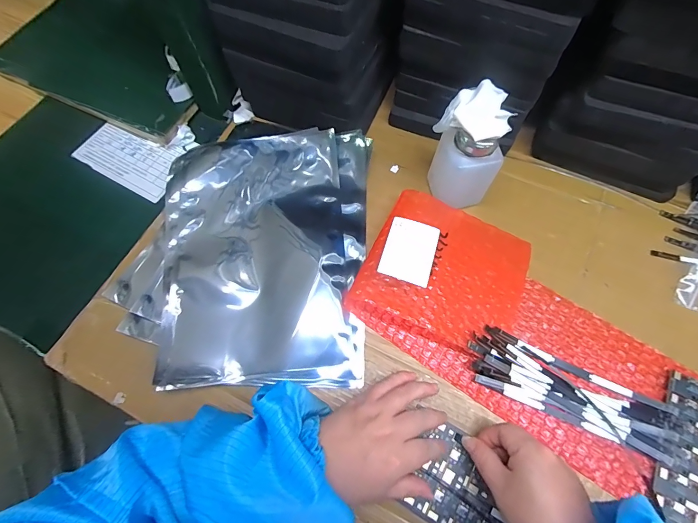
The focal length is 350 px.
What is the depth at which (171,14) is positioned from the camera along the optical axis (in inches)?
13.74

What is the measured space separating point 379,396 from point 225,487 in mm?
136

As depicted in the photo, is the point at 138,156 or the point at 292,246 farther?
the point at 138,156

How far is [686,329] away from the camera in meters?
0.350

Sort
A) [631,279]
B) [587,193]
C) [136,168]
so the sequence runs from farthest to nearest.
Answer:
1. [136,168]
2. [587,193]
3. [631,279]

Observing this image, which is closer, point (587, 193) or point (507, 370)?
point (507, 370)

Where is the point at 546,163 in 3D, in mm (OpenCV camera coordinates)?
(243, -120, 424)

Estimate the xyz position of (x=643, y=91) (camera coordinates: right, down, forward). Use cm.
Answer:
(26.3, -15.3, 31.0)

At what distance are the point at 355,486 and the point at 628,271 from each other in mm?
357

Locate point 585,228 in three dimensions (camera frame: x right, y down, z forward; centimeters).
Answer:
(27.1, -3.8, 39.6)

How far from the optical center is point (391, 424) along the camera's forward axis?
0.287 meters

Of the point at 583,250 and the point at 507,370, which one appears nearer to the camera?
the point at 507,370

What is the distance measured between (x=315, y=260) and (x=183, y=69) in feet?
0.934

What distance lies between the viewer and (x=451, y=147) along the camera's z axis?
341 mm

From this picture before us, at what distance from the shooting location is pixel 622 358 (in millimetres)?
338

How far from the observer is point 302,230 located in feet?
1.277

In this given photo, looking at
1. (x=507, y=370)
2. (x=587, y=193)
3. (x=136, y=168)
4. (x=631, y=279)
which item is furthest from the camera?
(x=136, y=168)

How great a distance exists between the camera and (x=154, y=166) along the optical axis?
1.526ft

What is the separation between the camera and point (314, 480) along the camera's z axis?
0.751ft

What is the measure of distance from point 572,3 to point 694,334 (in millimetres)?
337

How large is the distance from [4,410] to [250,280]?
39.8cm

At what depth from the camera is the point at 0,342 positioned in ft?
1.678

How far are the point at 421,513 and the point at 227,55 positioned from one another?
50.2 cm
